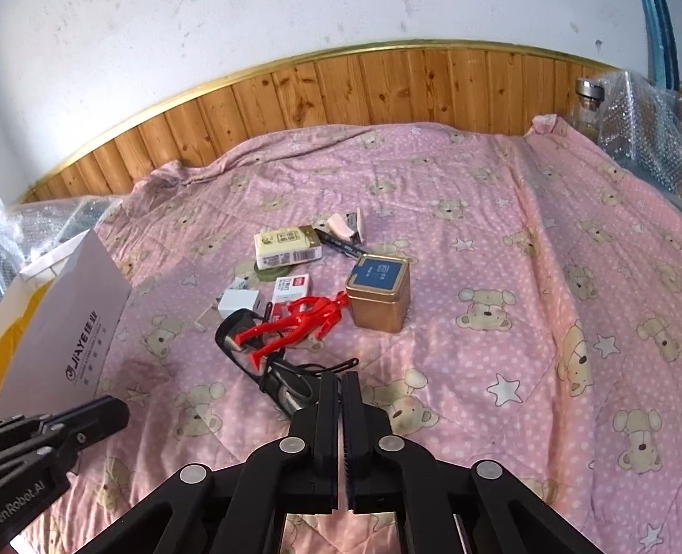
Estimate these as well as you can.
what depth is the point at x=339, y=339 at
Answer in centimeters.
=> 28.5
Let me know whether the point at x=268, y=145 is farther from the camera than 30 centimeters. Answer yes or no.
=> yes
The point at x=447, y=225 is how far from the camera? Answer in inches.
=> 15.3
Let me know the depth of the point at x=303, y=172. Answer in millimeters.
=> 581
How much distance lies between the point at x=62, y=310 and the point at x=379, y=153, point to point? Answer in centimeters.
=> 58.6
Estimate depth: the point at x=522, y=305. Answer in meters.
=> 0.272
